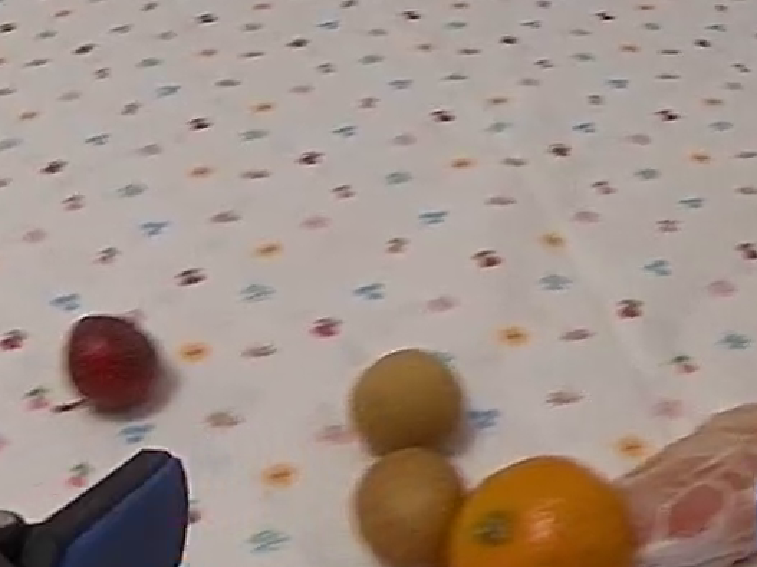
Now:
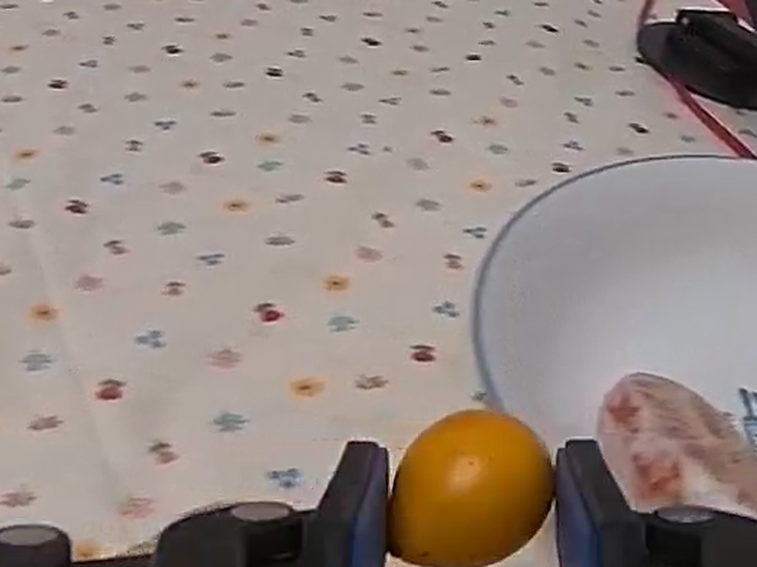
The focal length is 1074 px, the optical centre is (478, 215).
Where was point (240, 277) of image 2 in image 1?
[719, 220]
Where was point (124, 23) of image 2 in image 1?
out of view
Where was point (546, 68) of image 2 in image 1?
out of view
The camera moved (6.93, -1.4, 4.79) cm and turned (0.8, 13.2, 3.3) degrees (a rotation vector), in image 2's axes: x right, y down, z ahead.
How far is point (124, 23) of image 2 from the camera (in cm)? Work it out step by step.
Same point in image 1: out of view, so can't triangulate
Depth by eye ≈ 44.6 cm
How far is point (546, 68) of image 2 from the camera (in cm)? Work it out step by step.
Same point in image 1: out of view, so can't triangulate
Depth by eye ≈ 46.9 cm
